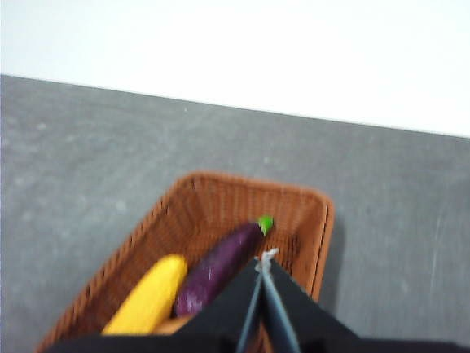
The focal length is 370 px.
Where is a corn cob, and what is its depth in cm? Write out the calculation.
Location: (148, 296)
Edges: (134, 288), (169, 315)
Size in pixels = √((169 − 134)² + (315 − 288)²) = 44 px
True size ≈ 4.0 cm
Depth = focal length × true size ÷ size in pixels = 370 × 4.0 ÷ 44 = 33.6 cm
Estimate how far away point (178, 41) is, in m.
0.719
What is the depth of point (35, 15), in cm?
74.7
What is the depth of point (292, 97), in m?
0.735
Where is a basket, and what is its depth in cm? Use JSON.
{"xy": [204, 196], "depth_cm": 45.8}
